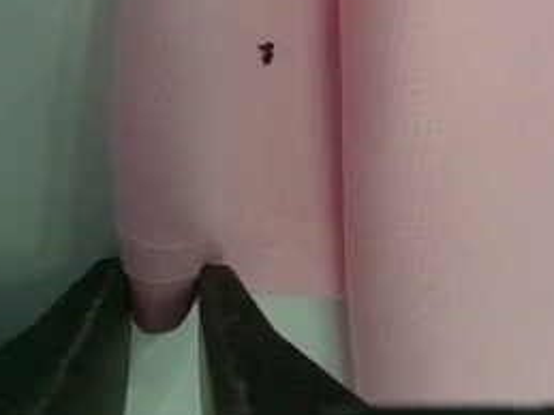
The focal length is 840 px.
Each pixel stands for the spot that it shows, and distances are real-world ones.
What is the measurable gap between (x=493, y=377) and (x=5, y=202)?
0.348ft

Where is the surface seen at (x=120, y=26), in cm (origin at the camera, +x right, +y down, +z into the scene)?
(-2.4, -2.8, 12.8)

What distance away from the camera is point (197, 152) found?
14.1cm

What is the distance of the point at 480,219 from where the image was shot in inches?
6.34

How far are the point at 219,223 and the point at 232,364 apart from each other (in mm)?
54

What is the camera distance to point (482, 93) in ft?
0.488

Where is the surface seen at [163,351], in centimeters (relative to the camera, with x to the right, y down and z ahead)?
(-2.2, 2.8, 16.0)

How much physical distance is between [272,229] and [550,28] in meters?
0.059

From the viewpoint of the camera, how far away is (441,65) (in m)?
0.144

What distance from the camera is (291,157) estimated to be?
147 mm

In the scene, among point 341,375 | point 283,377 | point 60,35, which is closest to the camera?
point 283,377

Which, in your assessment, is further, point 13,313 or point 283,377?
point 13,313

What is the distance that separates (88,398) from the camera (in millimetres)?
99

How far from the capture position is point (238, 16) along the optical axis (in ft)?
0.434

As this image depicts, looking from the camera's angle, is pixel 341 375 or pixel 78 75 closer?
pixel 78 75

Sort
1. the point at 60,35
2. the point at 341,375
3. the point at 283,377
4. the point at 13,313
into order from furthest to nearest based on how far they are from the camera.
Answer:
the point at 341,375 → the point at 13,313 → the point at 60,35 → the point at 283,377

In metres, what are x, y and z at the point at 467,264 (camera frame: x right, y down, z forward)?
(0.036, 0.011, 0.165)

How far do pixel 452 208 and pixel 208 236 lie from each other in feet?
0.149

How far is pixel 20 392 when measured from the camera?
3.36 inches

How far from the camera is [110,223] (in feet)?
0.473
